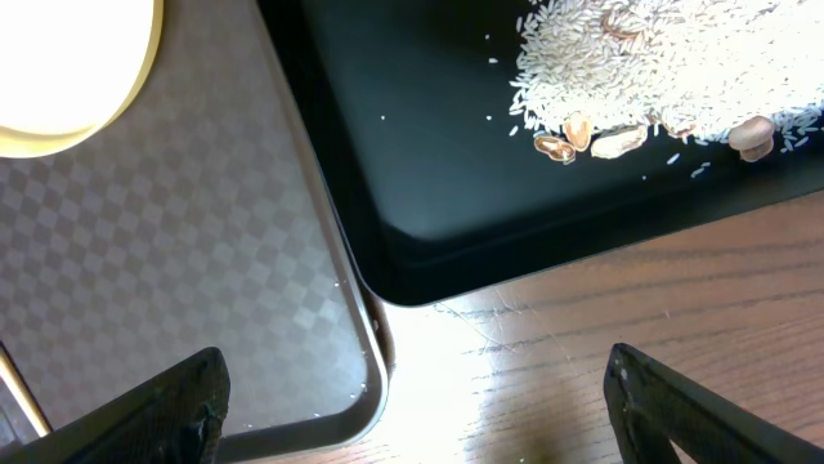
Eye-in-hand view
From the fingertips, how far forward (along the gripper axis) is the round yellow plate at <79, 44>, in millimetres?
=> 183
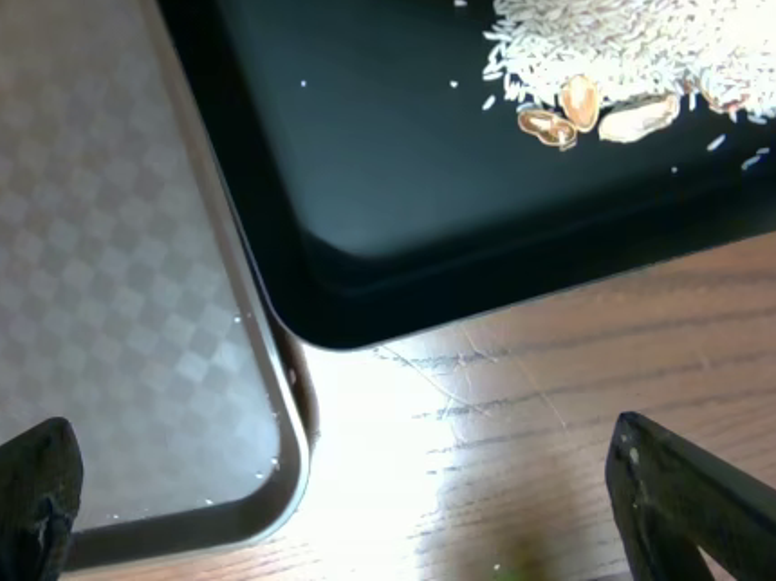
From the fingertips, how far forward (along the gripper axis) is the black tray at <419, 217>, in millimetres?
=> 144
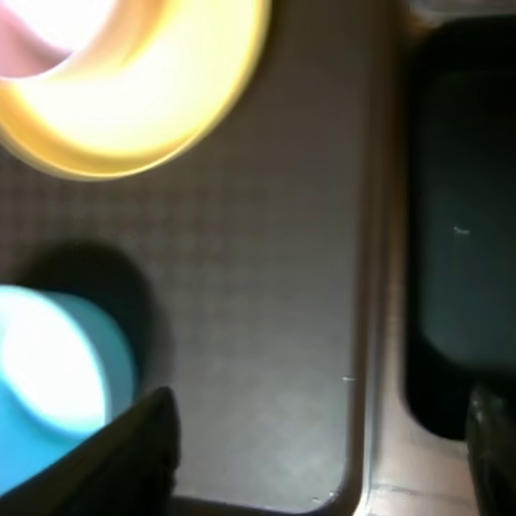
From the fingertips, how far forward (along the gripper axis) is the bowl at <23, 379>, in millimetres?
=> 162
